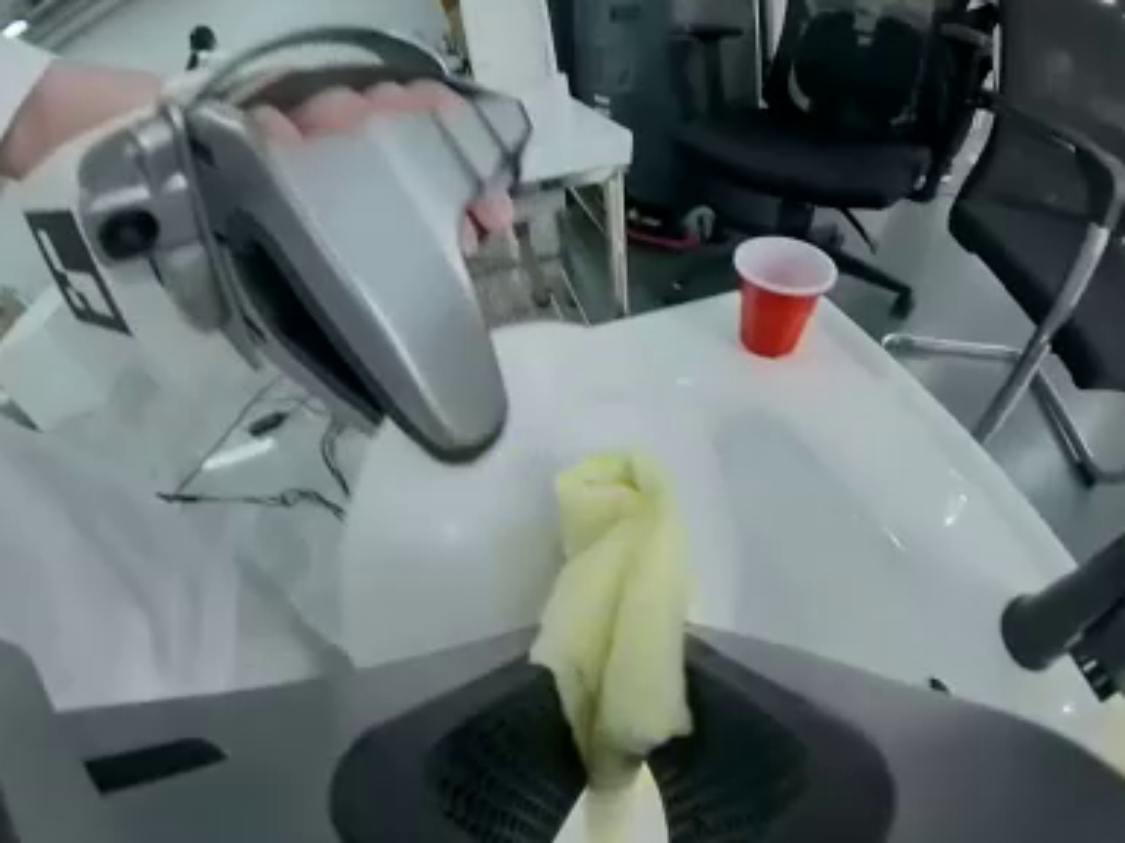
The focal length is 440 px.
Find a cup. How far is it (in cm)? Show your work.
Pixel: (789, 273)
Opposite edges: (785, 238), (785, 355)
Span in pixels = 355 − 238 = 117 px
Physical span ≈ 9.2 cm
Depth = focal length × physical span / span in pixels = 440 × 9.2 / 117 = 34.6 cm
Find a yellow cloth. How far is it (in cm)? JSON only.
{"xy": [613, 619], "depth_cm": 8.5}
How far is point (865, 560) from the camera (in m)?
0.24
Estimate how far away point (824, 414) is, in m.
0.31
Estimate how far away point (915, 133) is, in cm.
84.6
